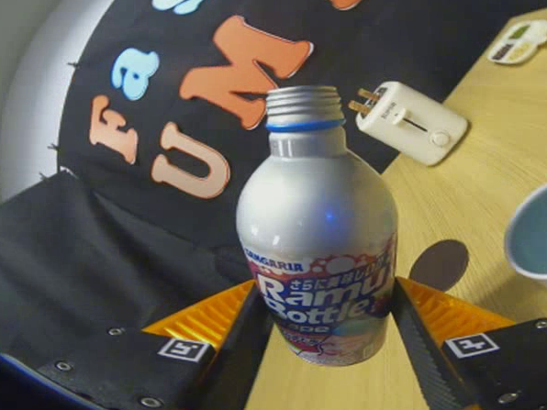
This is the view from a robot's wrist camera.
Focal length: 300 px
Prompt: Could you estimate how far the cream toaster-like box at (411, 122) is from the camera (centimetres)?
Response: About 49.6 centimetres.

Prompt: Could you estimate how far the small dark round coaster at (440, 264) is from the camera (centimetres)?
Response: About 35.3 centimetres.

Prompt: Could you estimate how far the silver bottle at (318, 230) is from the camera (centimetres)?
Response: About 9.9 centimetres.

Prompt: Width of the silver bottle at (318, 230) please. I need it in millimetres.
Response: 61 millimetres wide.

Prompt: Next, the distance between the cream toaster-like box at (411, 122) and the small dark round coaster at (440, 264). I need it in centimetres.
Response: Best guess: 27.9 centimetres.

